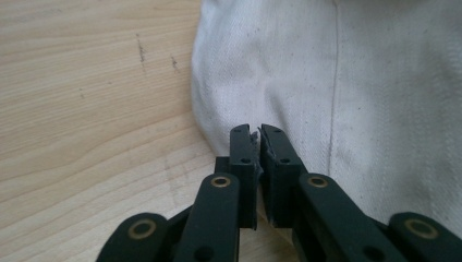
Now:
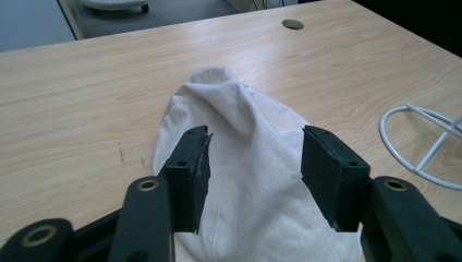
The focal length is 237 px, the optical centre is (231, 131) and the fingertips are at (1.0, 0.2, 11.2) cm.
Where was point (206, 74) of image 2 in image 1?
out of view
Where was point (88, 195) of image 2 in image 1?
[90, 110]
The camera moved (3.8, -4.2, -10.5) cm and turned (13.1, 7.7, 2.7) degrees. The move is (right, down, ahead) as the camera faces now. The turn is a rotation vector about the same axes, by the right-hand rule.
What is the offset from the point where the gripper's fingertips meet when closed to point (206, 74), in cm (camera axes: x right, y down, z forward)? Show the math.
Match in image 1: out of view, so can't triangulate
Estimated depth ≈ 23.8 cm
Right of the camera = (x - centre x) * depth / focal length = (206 - 231) * 23.8 / 237 = -2.5 cm
Down from the camera = (y - centre y) * depth / focal length = (74 - 131) * 23.8 / 237 = -5.7 cm
Offset = (right, down, depth) - fingertips = (-2.5, -5.7, 23.8) - (1.0, 0.2, 11.2) = (-3.5, -5.9, 12.6) cm
Between the fingers? no
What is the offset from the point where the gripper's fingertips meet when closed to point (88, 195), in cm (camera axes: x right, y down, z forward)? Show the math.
Match in image 1: (90, 110)
Lens distortion: small
Corrected for the turn = (90, 110) rotated by (-13.1, -7.7, -2.7) degrees = (41, 173)
Shift in x = 41 - 88 = -47 px
Pixels from centre = 41 - 231 = -190 px
Depth = (focal length * move right - pixels from centre * move ahead) / shift = (237 * 3.8 - (-190) * (-10.5)) / (-47) = (900.6 - 1995) / (-47) = -1094.4 / (-47) = 23.3 cm
Right of the camera = (x - centre x) * depth / focal length = (88 - 231) * 23.3 / 237 = -14.1 cm
Down from the camera = (y - centre y) * depth / focal length = (195 - 131) * 23.3 / 237 = 6.3 cm
Offset = (right, down, depth) - fingertips = (-14.1, 6.3, 23.3) - (1.0, 0.2, 11.2) = (-15.1, 6.1, 12.1) cm
Between the fingers? no
